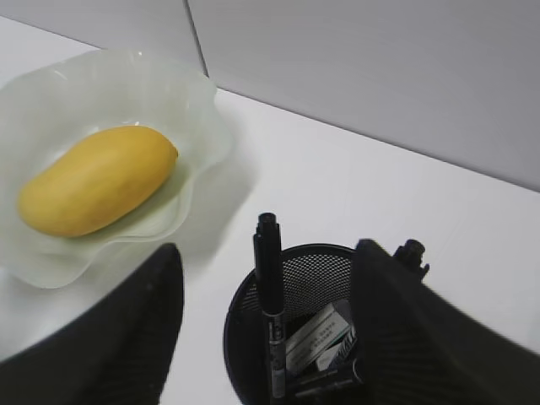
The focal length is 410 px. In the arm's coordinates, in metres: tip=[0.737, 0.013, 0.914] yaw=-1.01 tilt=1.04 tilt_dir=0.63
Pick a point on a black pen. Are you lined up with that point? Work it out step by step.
Black pen: at (270, 295)
Going straight down, the gripper lands at: (278, 311)
Offset right in the picture ≈ -0.002 m
Offset up in the picture ≈ 0.004 m
Picture right, in the arm's axes = (cos(yaw), sin(yaw)) = (cos(-1.01), sin(-1.01)) = (0.532, -0.847)
Picture up, in the arm's axes = (-sin(yaw), cos(yaw)) = (0.847, 0.532)
Move = offset right × picture right + offset up × picture up = -0.002 × (0.532, -0.847) + 0.004 × (0.847, 0.532) = (0.002, 0.004) m
Goal = tip + move = (0.737, 0.013) + (0.002, 0.004) = (0.739, 0.017) m
Length of the move = √(0.002² + 0.004²) = 0.004 m
Lined up (within 0.02 m)? 0.004 < 0.02, so yes
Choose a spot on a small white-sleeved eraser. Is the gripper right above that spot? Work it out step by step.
Small white-sleeved eraser: at (320, 338)
Going straight down, the gripper lands at: (278, 311)
Offset right in the picture ≈ 0.015 m
Offset up in the picture ≈ 0.009 m (measured in the arm's xy plane; from this camera angle, the point appears below the landing spot)
Picture right, in the arm's axes = (cos(yaw), sin(yaw)) = (cos(-1.01), sin(-1.01)) = (0.532, -0.847)
Picture up, in the arm's axes = (-sin(yaw), cos(yaw)) = (0.847, 0.532)
Move = offset right × picture right + offset up × picture up = 0.015 × (0.532, -0.847) + 0.009 × (0.847, 0.532) = (0.016, -0.008) m
Goal = tip + move = (0.737, 0.013) + (0.016, -0.008) = (0.753, 0.005) m
Length of the move = √(0.016² + (-0.008)²) = 0.018 m
Lined up (within 0.02 m)? 0.018 < 0.02, so yes
